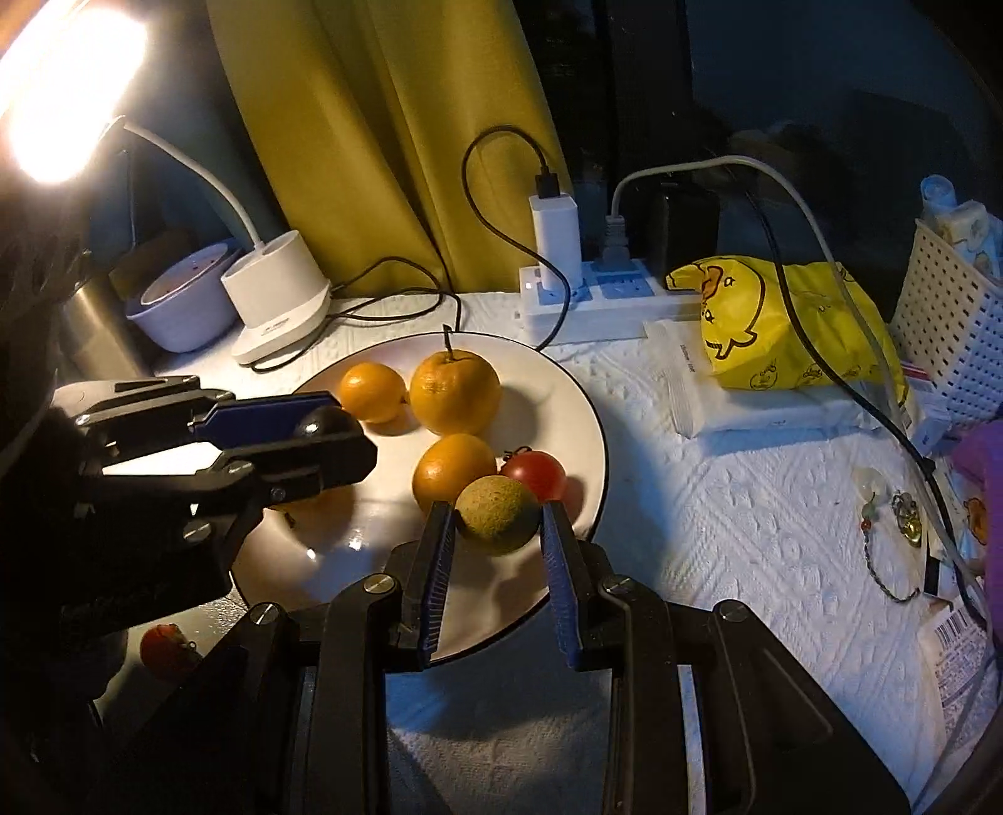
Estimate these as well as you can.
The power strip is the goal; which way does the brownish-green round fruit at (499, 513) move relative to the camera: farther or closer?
farther

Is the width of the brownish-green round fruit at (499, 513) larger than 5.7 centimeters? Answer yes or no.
no

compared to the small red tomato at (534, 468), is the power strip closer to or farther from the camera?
farther

